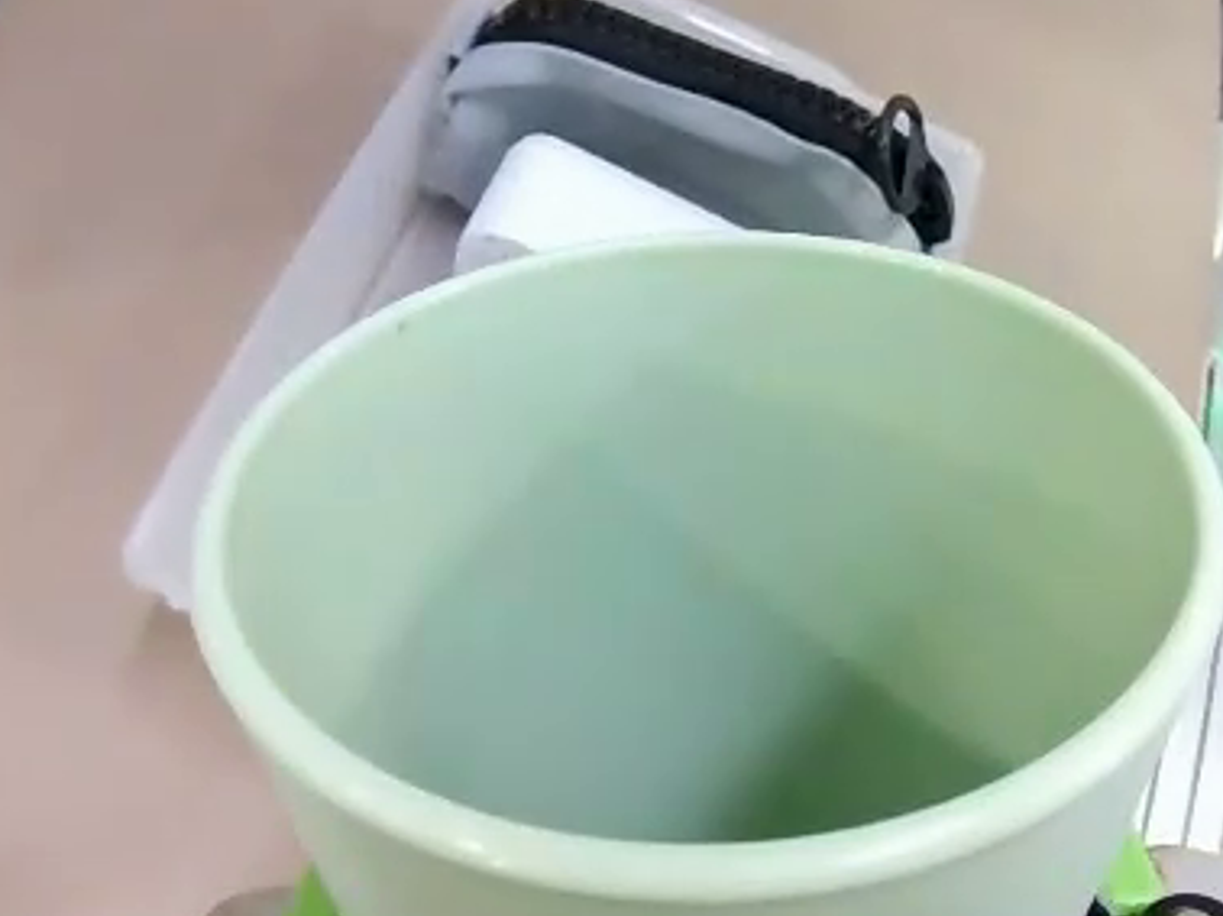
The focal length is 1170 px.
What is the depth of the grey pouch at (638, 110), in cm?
41.5
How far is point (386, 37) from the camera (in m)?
0.49
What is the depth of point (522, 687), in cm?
13.6
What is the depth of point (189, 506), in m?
0.32
